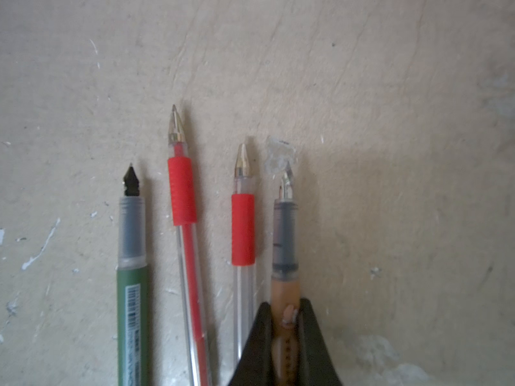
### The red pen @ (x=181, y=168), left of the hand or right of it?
left

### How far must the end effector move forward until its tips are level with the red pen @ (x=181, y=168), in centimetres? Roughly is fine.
3

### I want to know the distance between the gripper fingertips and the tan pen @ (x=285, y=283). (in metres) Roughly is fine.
0.02

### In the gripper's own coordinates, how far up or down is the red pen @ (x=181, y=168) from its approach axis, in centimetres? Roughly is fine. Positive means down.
-5

